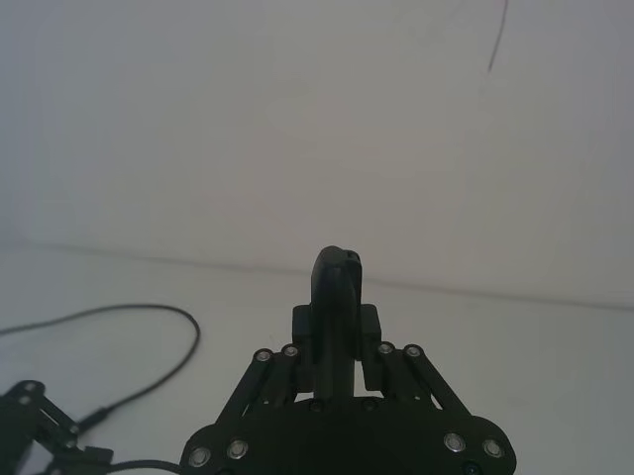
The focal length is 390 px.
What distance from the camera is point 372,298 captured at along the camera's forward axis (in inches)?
21.58

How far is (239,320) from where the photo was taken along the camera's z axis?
0.49 m

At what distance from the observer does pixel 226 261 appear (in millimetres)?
635

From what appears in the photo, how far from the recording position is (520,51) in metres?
0.45

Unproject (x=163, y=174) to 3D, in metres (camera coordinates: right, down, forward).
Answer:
(-0.243, -0.102, 0.627)

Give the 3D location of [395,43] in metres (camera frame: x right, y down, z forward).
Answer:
(0.099, -0.240, 0.477)

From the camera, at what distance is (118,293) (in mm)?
545

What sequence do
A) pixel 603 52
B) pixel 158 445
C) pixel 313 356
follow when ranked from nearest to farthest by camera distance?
pixel 313 356
pixel 158 445
pixel 603 52

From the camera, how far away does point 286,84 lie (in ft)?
1.72

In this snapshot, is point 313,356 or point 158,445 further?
point 158,445

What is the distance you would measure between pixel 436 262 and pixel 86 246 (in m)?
0.58

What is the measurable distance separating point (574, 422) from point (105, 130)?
72.1 centimetres

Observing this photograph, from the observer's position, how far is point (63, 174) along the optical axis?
26.48 inches

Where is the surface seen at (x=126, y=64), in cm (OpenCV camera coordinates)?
(-27.4, -25.2, 56.3)

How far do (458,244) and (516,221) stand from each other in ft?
0.28

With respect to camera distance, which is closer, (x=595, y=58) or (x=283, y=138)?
(x=595, y=58)

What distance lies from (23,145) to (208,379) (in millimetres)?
561

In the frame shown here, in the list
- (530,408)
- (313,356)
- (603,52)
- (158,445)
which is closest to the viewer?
(313,356)

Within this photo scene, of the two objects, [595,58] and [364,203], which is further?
[364,203]

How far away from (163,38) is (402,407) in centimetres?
58.4

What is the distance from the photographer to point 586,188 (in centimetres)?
49.3

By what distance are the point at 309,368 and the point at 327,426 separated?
43 millimetres

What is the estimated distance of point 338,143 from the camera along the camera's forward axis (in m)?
0.54
